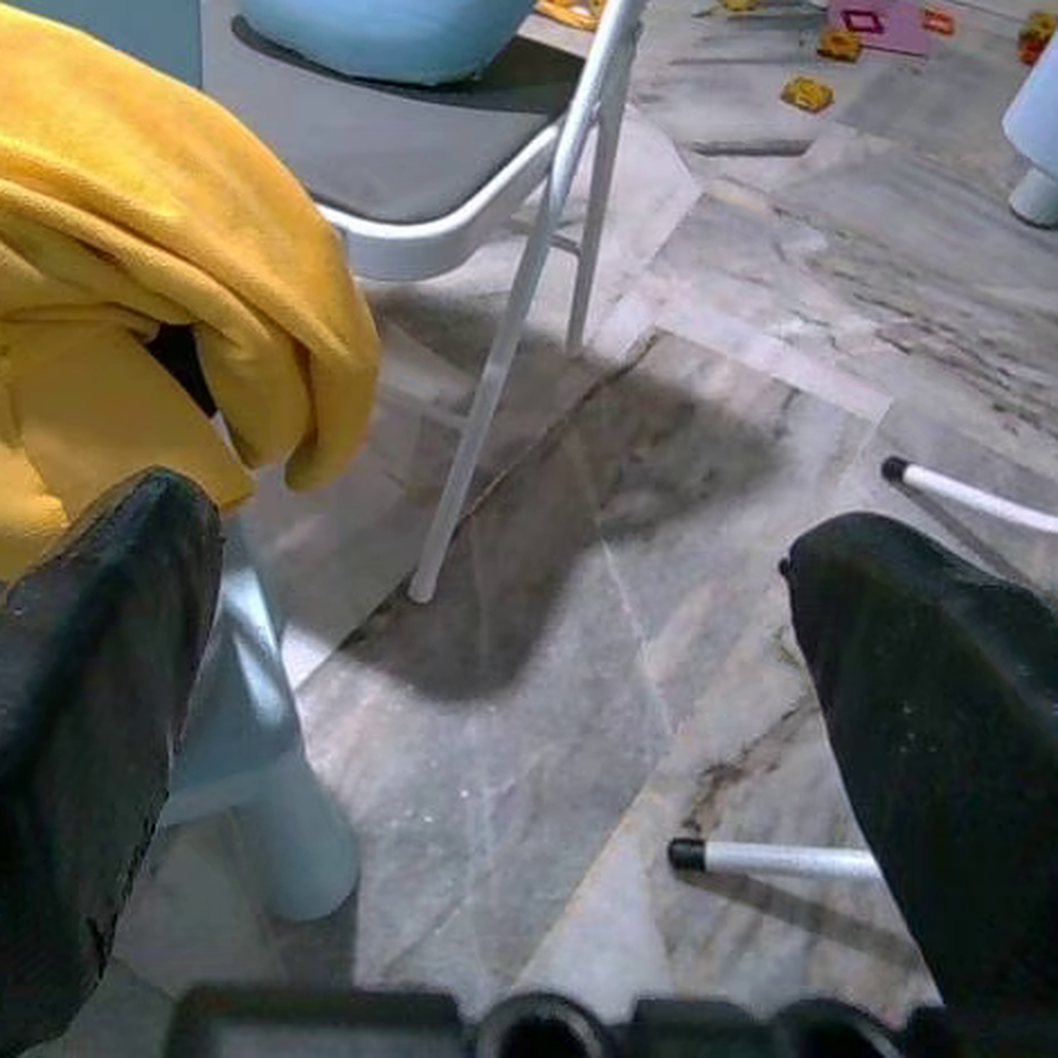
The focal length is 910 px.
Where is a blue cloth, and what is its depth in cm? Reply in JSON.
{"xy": [431, 32], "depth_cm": 73.2}
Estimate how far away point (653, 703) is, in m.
0.91
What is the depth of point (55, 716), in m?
0.06
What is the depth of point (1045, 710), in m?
0.06
